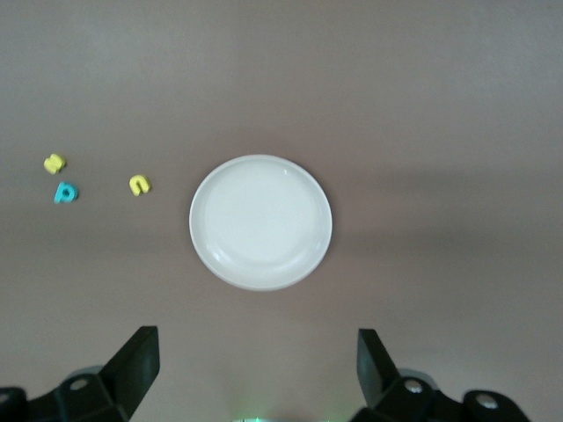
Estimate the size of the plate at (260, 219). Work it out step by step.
Real span: about 19.9 cm
Edge pixels: (189, 222), (331, 222)
Span in pixels = 331 - 189 = 142 px
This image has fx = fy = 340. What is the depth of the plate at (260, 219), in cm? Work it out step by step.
Depth = focal length * real span / span in pixels = 340 * 19.9 / 142 = 47.6 cm
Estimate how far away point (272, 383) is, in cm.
59.1
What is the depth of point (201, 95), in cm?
44.5
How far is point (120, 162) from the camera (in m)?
0.48
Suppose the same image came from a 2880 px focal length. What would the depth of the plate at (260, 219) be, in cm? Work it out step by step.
Depth = focal length * real span / span in pixels = 2880 * 19.9 / 142 = 403.6 cm
